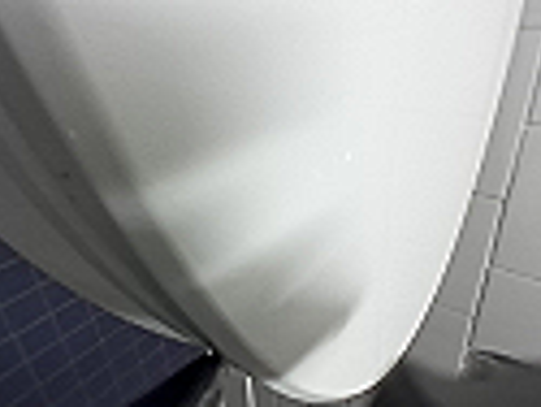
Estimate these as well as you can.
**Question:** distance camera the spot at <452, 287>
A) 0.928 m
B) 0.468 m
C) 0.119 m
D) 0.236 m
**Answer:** B

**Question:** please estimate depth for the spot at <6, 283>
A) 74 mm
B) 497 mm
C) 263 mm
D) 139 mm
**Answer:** B

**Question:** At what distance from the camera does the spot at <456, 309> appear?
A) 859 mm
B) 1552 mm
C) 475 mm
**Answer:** C

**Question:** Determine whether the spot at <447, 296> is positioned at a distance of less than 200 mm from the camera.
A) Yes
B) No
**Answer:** B

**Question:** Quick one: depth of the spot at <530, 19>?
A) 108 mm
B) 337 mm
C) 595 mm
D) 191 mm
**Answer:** B

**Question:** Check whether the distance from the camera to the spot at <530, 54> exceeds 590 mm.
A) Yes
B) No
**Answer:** B

